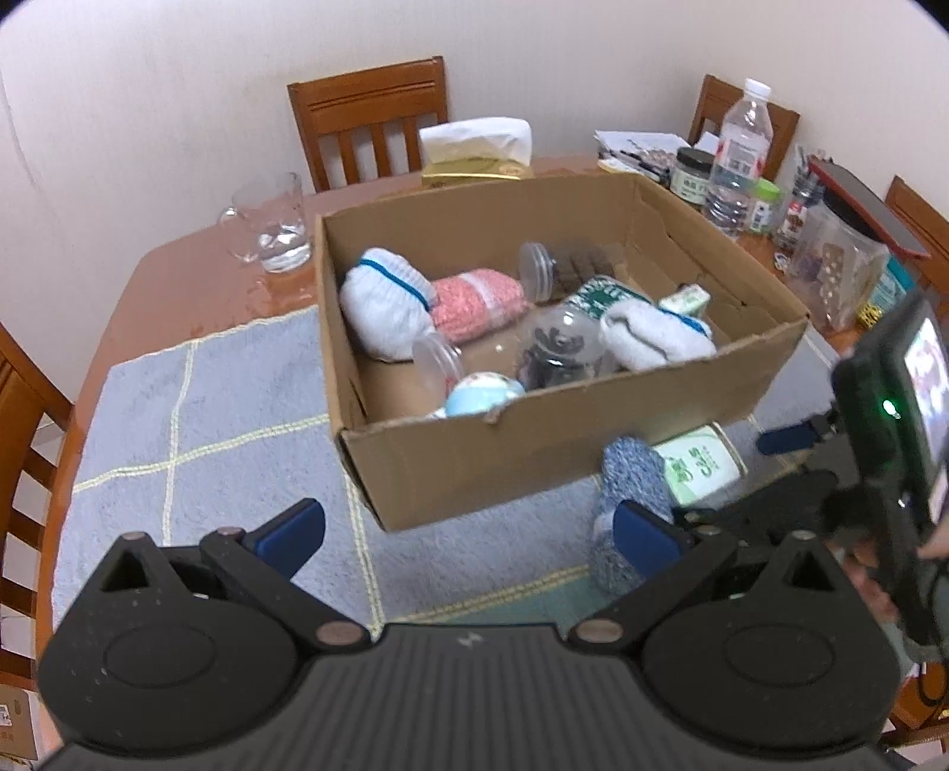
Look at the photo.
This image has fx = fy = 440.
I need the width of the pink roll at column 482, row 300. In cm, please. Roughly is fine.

8 centimetres

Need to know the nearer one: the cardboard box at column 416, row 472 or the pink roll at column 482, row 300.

the cardboard box

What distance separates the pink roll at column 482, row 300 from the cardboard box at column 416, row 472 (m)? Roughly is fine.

0.18 metres

